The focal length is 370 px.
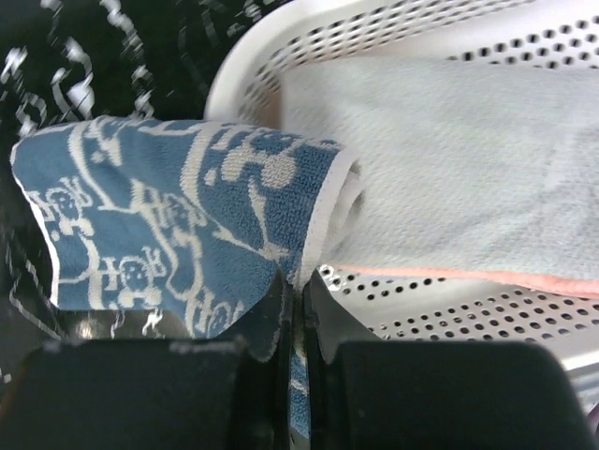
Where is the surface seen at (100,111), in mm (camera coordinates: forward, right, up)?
(260, -145, 84)

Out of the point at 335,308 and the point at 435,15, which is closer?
the point at 335,308

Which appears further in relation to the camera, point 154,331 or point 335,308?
point 154,331

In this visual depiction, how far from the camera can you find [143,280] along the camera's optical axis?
246mm

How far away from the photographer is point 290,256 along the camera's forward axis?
135 mm

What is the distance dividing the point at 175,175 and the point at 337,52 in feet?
0.449

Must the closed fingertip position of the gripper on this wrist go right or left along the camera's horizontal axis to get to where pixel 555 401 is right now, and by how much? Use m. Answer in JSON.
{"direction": "right", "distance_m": 0.023}

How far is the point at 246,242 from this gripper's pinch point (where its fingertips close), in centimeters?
2.7

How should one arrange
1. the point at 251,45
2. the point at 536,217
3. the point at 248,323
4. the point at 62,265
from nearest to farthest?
1. the point at 248,323
2. the point at 251,45
3. the point at 536,217
4. the point at 62,265

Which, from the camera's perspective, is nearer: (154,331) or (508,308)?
(508,308)

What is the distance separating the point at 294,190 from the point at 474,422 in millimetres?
110

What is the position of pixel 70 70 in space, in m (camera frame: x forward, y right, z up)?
(0.252, -0.162, 0.110)

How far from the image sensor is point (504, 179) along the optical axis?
9.26 inches

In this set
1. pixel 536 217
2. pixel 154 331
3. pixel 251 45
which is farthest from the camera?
pixel 154 331

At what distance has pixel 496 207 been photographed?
239mm

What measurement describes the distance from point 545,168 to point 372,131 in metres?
0.115

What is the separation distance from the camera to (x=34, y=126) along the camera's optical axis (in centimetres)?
25.9

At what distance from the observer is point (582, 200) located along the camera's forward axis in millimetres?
238

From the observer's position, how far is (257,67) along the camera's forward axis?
0.188 m

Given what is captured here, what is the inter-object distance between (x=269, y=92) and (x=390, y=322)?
199 mm

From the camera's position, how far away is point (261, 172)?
0.467ft

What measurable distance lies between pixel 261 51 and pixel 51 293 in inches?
9.94

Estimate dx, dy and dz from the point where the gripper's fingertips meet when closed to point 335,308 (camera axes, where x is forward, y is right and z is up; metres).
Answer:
(-0.049, 0.011, -0.002)

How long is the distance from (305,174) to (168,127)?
0.292 ft

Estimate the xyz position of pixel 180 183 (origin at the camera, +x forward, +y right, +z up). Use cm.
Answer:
(17.0, -5.7, 2.1)

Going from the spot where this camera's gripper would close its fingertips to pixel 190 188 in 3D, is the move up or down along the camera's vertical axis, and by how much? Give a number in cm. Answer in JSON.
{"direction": "up", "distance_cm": 3.8}

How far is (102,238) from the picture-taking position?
24.1 centimetres
